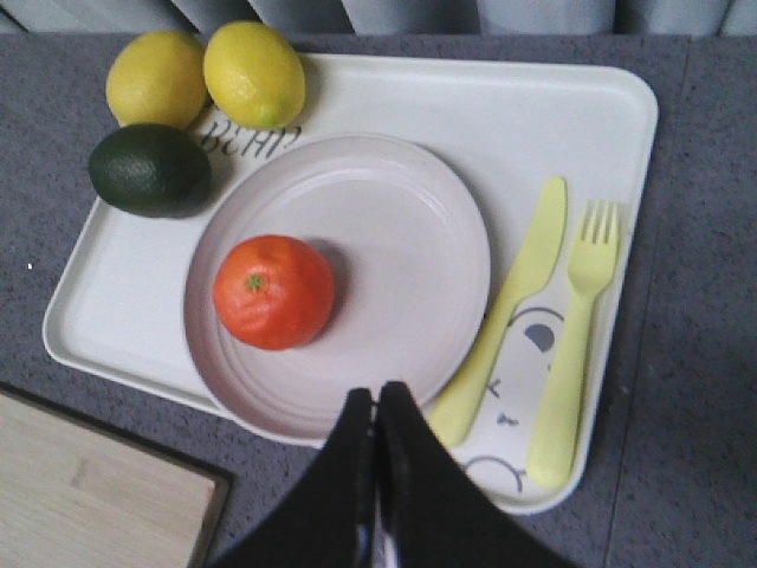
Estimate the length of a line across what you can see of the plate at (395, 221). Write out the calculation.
True span ~ 19.5 cm
Edges: (187, 338), (484, 230)
Span in the image = sqrt((484 - 187)**2 + (338 - 230)**2) = 316 px
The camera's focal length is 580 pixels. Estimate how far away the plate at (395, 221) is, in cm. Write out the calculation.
Depth = focal length * true span / span in the image = 580 * 19.5 / 316 = 35.8 cm
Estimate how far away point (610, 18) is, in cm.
37.2
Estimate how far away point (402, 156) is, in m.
0.384
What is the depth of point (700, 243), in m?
0.320
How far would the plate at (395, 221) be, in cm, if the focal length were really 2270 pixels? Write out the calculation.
Depth = focal length * true span / span in the image = 2270 * 19.5 / 316 = 140.1 cm
